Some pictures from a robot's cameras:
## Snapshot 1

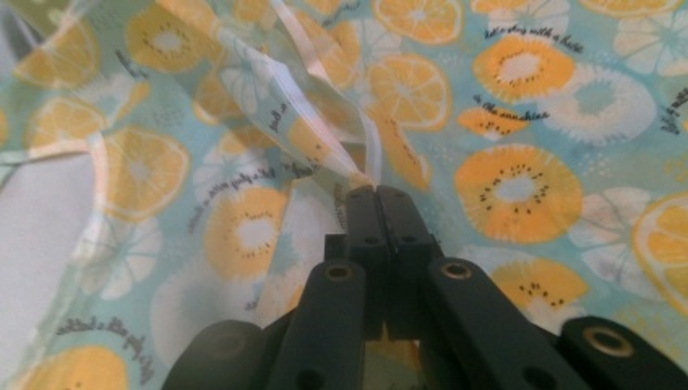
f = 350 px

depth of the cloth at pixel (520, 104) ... 0.15 metres
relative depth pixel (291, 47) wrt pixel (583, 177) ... 0.05 metres
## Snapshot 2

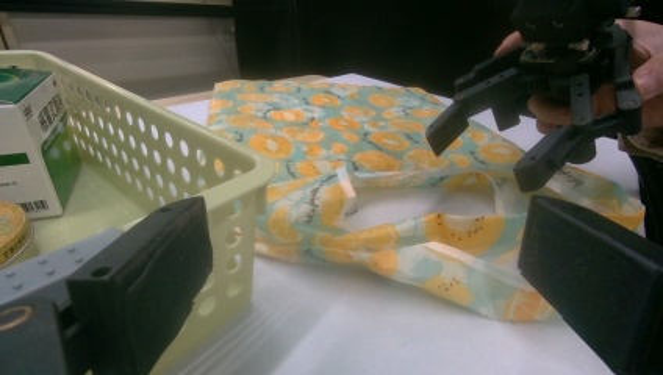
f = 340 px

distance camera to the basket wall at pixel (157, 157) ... 0.20 metres
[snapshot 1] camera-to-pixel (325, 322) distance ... 0.06 metres
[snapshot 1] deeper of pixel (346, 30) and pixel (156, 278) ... pixel (346, 30)
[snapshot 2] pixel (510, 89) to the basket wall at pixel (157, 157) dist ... 0.25 metres
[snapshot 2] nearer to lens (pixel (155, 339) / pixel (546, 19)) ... pixel (155, 339)
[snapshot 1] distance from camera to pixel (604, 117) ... 0.14 metres
